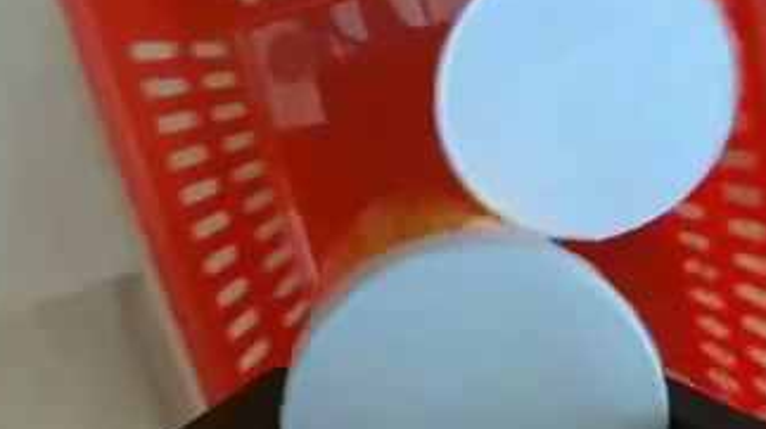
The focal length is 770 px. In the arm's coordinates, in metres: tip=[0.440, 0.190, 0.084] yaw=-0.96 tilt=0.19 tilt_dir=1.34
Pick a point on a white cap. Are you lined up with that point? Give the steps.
White cap: at (475, 418)
Spot straight below the gripper: (470, 396)
Gap right in the image ≈ 0.001 m
Gap up in the image ≈ 0.007 m (as if seen from straight overhead; perspective puts the point's pixel below the landing spot)
Image right, in the arm's axes = (cos(yaw), sin(yaw)) = (cos(-0.96), sin(-0.96)) = (0.574, -0.819)
Image up, in the arm's axes = (-sin(yaw), cos(yaw)) = (0.819, 0.574)
Move = gap right × image right + gap up × image up = 0.001 × (0.574, -0.819) + 0.007 × (0.819, 0.574) = (0.006, 0.003) m
Target = tip + move = (0.440, 0.190) + (0.006, 0.003) = (0.446, 0.193) m
Length of the move = √(0.006² + 0.003²) = 0.007 m
Lined up (within 0.02 m)? 0.007 < 0.02, so yes
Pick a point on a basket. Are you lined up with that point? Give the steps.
Basket: at (152, 145)
Spot straight below the gripper: (470, 396)
Gap right in the image ≈ -0.057 m
Gap up in the image ≈ 0.034 m
Image right, in the arm's axes = (cos(yaw), sin(yaw)) = (cos(-0.96), sin(-0.96)) = (0.574, -0.819)
Image up, in the arm's axes = (-sin(yaw), cos(yaw)) = (0.819, 0.574)
Move = gap right × image right + gap up × image up = -0.057 × (0.574, -0.819) + 0.034 × (0.819, 0.574) = (-0.005, 0.066) m
Target = tip + move = (0.440, 0.190) + (-0.005, 0.066) = (0.435, 0.256) m
Length of the move = √((-0.005)² + 0.066²) = 0.066 m
Lined up (within 0.02 m)? 0.066 ≥ 0.02, so no
